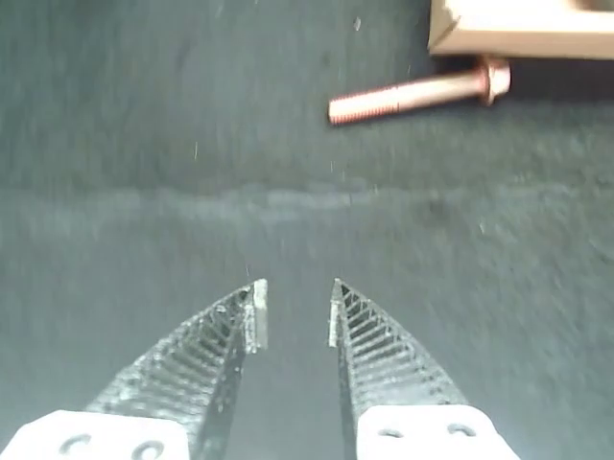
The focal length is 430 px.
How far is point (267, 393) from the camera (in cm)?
21.4
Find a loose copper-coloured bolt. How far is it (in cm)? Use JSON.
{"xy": [413, 91], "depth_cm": 18.1}
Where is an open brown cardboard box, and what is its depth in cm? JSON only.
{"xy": [518, 29], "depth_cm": 15.1}
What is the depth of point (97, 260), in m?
0.21
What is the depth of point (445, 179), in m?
0.19
